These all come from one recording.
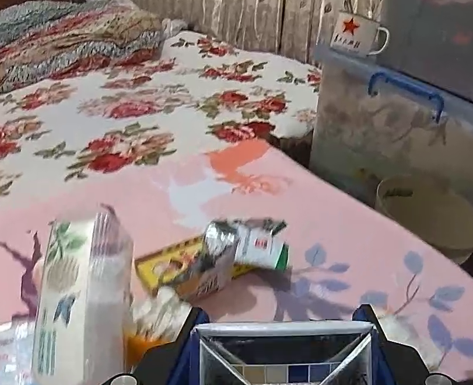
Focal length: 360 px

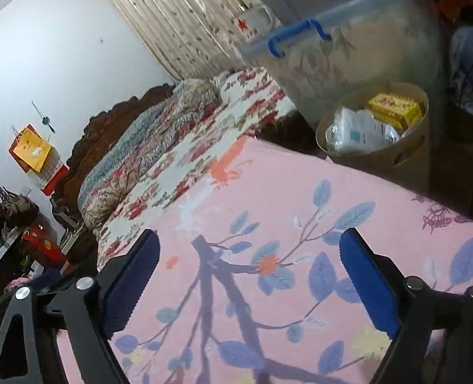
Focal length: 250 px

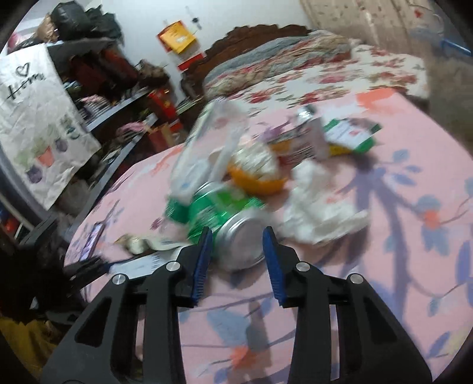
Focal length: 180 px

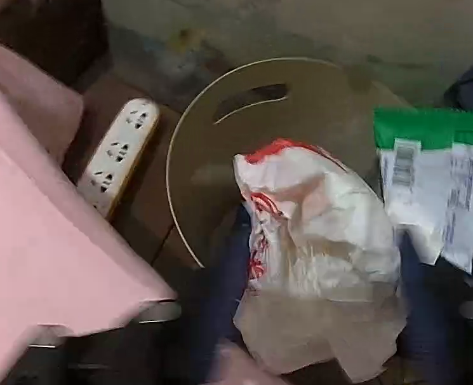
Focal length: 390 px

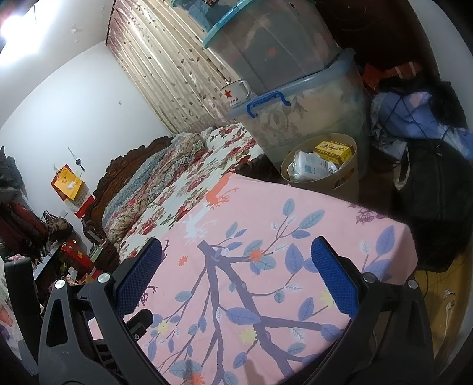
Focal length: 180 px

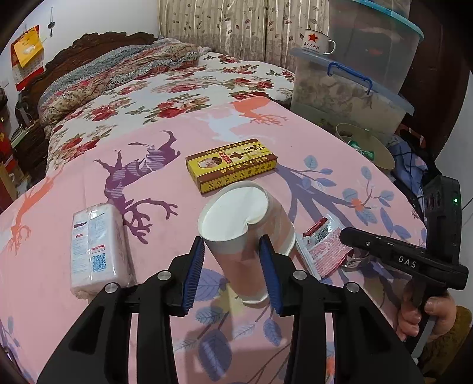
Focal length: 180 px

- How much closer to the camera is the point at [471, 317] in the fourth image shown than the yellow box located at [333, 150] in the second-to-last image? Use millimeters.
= 329
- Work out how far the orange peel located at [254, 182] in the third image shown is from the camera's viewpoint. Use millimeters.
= 216
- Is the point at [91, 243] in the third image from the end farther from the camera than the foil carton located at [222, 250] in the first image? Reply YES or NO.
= NO
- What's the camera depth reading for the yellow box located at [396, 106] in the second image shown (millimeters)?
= 328
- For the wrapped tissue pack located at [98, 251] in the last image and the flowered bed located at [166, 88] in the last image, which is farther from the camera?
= flowered bed
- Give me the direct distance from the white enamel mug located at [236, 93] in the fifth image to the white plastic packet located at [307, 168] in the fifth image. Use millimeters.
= 403
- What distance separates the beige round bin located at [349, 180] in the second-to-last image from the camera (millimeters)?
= 365
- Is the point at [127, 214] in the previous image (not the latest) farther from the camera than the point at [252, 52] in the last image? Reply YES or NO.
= YES
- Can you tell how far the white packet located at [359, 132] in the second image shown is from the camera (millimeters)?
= 317
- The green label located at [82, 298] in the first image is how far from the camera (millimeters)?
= 212
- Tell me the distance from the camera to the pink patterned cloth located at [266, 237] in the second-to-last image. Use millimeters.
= 316
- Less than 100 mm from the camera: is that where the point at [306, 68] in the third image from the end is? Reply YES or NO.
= NO
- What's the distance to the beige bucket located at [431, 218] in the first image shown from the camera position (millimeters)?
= 649
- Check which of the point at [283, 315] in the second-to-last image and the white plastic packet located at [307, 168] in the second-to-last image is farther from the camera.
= white plastic packet located at [307, 168] in the second-to-last image
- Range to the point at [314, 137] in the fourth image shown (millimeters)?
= 360
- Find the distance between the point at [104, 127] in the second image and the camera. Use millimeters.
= 2156
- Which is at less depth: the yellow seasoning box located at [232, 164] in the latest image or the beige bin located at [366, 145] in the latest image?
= yellow seasoning box
